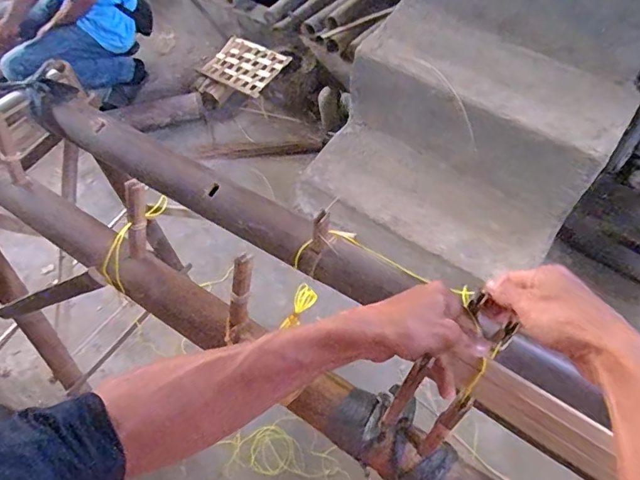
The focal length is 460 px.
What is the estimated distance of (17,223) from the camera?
64.6cm

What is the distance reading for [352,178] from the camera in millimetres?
1361

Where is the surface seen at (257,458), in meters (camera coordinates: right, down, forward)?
(-0.153, 0.538, 1.141)

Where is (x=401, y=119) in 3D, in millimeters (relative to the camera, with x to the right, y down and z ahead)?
(237, -351, 1346)

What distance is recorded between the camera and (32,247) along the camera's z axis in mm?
1335

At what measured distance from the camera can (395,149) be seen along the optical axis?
1.324 m

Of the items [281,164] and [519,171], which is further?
[281,164]

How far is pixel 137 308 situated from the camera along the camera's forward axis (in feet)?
3.467

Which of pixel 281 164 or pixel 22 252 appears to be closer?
pixel 22 252

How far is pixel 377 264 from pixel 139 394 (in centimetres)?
25.1

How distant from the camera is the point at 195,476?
44.02 inches

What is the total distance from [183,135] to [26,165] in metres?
1.165

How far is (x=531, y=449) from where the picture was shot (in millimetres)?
1096

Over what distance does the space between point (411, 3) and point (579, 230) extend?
0.867 meters

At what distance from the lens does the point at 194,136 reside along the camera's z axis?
173.4 cm

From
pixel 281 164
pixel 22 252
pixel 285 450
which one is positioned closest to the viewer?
pixel 285 450

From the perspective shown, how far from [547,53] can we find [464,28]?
0.214 meters

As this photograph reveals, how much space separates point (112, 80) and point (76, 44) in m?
0.184

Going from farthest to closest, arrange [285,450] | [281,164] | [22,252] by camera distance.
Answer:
[281,164]
[22,252]
[285,450]

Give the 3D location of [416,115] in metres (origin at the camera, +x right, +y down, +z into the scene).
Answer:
(0.277, -0.357, 1.327)

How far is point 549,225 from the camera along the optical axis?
49.70 inches

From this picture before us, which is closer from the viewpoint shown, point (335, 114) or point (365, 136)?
point (365, 136)

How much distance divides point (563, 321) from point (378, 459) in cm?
18.3
